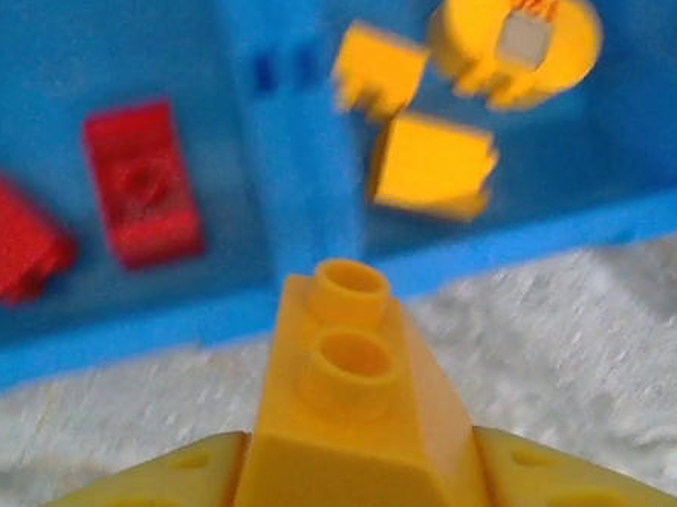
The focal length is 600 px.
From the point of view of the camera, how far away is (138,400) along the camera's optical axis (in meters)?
0.24

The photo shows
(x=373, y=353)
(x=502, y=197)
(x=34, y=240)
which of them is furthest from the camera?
(x=502, y=197)

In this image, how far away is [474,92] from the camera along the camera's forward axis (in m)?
0.25

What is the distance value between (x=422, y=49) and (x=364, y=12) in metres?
0.03

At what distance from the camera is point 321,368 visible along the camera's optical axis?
0.07 m

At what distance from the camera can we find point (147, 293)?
241 mm

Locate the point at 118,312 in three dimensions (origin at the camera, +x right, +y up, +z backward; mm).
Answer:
(-87, -23, -239)

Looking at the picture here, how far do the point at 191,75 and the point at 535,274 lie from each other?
169 mm

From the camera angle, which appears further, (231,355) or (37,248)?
(231,355)

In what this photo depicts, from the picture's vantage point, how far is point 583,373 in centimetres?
26.7

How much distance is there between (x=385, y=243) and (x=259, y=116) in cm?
12.1

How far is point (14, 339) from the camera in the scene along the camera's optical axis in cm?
23.4

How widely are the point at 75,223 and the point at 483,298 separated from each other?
0.564ft

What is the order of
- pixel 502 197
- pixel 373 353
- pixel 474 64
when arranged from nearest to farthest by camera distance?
pixel 373 353, pixel 474 64, pixel 502 197

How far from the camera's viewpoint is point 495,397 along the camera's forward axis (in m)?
0.26

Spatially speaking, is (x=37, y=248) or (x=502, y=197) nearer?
(x=37, y=248)

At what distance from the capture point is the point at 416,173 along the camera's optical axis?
221mm

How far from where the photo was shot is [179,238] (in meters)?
0.22

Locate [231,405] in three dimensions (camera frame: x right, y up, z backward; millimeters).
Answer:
(-44, -62, -248)

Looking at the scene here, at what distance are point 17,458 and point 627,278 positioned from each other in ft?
0.88

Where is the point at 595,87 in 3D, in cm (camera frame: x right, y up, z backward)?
(10.9, 7.0, -25.0)

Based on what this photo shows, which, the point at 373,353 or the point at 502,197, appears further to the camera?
the point at 502,197

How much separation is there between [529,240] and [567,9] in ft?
0.32
